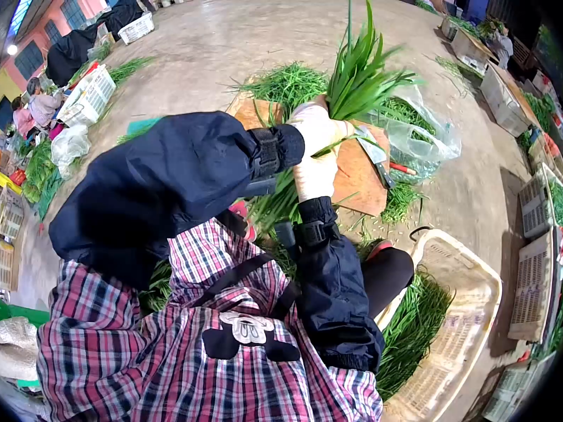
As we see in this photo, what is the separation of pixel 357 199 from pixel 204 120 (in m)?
0.54

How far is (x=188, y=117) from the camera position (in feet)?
0.58

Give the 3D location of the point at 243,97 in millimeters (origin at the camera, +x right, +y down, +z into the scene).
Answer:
(-230, -709, 1204)

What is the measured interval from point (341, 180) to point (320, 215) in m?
0.39

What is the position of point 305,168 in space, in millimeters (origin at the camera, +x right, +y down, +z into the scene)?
(36, -62, 312)

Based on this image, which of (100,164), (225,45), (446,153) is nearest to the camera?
(100,164)

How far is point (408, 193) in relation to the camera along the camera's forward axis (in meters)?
0.88

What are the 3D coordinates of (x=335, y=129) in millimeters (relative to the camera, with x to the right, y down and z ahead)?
(70, -102, 255)

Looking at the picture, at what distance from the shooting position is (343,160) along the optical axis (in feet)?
2.21

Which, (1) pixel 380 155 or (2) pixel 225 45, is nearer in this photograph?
(1) pixel 380 155

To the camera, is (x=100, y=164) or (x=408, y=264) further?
(x=408, y=264)

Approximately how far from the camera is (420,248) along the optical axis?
496 mm

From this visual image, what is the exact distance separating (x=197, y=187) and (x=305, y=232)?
189mm

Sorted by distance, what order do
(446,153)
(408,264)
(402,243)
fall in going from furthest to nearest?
(402,243), (446,153), (408,264)

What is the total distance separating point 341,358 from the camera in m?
0.23

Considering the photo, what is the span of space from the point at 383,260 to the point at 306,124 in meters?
0.34

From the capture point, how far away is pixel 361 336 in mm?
253

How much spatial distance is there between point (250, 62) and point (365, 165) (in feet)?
4.42

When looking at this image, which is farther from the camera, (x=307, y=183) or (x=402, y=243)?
(x=402, y=243)

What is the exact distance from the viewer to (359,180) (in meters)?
0.65

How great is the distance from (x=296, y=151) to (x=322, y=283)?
0.601ft

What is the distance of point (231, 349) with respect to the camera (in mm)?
211

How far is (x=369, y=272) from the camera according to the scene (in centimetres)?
42.0
